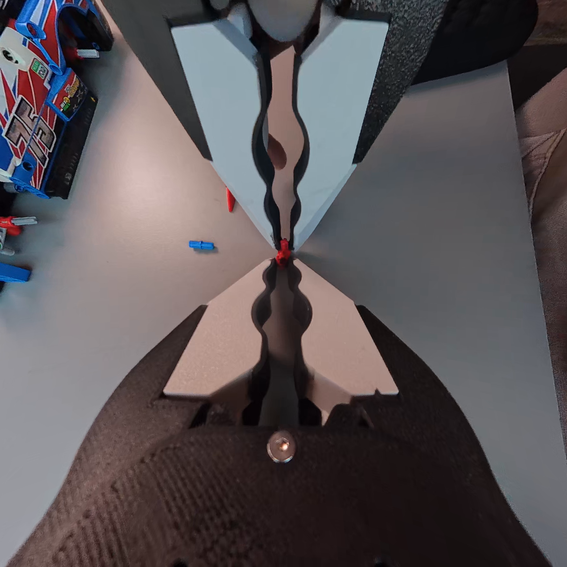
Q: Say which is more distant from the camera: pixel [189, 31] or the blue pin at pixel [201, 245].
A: The blue pin at pixel [201, 245]
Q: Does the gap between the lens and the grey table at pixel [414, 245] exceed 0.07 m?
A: Yep
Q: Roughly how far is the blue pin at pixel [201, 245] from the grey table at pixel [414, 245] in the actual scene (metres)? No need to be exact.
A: 0.14 m
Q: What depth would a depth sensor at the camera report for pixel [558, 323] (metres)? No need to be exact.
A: 0.14 m
